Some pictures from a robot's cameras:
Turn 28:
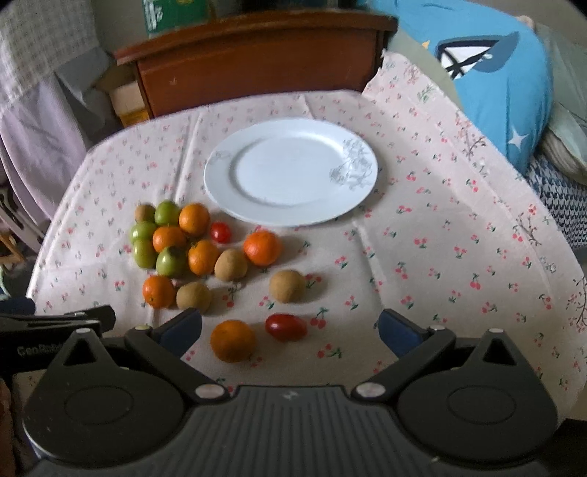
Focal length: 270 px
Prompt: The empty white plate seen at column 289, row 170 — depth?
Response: approximately 31.4 cm

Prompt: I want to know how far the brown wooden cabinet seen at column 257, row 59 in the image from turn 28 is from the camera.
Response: approximately 38.4 cm

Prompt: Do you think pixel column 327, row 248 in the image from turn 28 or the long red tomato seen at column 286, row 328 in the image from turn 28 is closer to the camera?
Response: the long red tomato seen at column 286, row 328 in the image from turn 28

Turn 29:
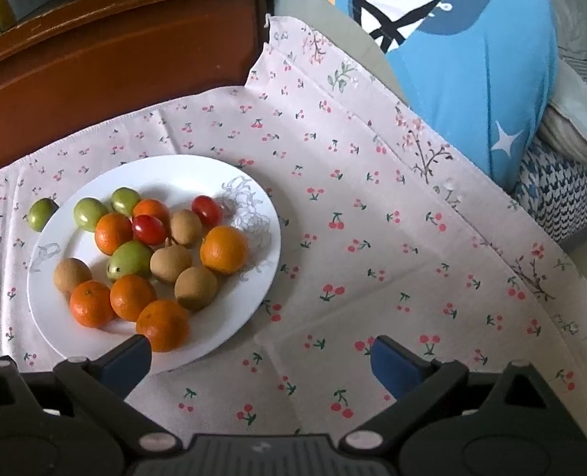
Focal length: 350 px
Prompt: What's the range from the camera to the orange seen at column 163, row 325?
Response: approximately 18.0 cm

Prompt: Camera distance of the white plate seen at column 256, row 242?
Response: approximately 24.9 cm

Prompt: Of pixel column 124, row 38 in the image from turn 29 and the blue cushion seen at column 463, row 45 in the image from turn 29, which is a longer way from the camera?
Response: pixel column 124, row 38 in the image from turn 29

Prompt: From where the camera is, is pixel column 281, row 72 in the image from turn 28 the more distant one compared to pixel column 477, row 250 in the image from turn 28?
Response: yes

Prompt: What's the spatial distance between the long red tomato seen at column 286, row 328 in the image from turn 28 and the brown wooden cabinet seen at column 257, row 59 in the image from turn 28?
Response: approximately 42.9 cm

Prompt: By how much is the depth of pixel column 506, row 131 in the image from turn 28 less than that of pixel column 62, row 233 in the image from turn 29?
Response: 5.7 cm

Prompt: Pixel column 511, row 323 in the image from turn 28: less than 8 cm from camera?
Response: no

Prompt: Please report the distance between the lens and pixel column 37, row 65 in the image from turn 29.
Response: approximately 27.0 cm

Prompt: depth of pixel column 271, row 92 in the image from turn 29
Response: approximately 39.0 cm

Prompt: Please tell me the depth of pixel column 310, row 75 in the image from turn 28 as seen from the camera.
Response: approximately 42.0 cm

